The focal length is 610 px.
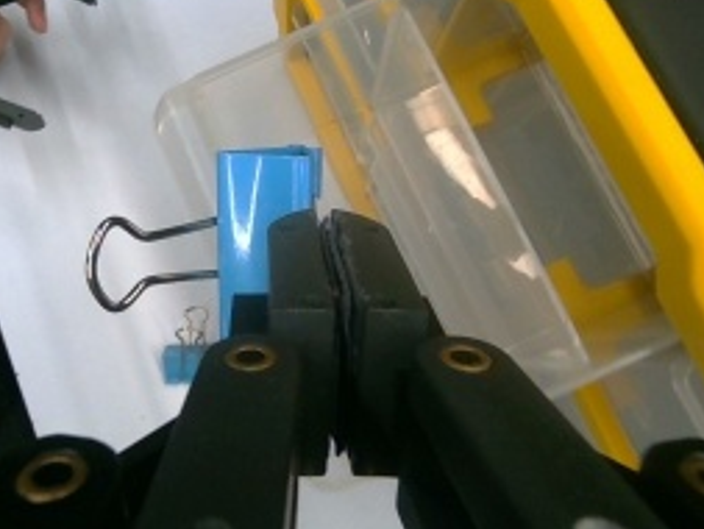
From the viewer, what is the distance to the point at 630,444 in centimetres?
23.6

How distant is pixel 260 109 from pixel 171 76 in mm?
329

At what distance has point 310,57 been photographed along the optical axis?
0.18 meters

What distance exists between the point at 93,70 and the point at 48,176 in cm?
9.3

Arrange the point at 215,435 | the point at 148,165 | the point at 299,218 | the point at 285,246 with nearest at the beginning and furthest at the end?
1. the point at 215,435
2. the point at 285,246
3. the point at 299,218
4. the point at 148,165

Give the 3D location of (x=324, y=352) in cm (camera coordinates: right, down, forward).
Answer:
(-0.4, 1.2, 8.5)

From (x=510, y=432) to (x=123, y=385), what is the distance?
0.41 m

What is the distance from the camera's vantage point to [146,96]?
460 millimetres

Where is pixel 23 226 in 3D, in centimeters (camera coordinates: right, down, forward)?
(-25.1, -2.9, 43.3)

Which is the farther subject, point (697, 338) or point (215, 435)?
point (697, 338)

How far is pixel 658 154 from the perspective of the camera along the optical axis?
14.8 centimetres

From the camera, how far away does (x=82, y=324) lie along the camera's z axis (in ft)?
1.40

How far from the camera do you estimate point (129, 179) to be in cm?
44.8

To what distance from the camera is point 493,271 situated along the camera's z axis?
0.586 ft

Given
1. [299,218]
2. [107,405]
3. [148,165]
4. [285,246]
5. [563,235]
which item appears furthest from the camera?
[148,165]

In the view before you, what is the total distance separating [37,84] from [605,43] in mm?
440

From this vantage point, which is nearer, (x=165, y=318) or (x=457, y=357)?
(x=457, y=357)

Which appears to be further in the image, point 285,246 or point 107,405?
point 107,405

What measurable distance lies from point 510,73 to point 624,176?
4.57 inches

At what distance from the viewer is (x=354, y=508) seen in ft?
1.42

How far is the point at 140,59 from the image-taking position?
463 mm

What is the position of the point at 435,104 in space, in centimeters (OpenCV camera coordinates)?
(2.3, -4.6, 17.7)

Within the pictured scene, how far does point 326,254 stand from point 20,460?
0.06 m
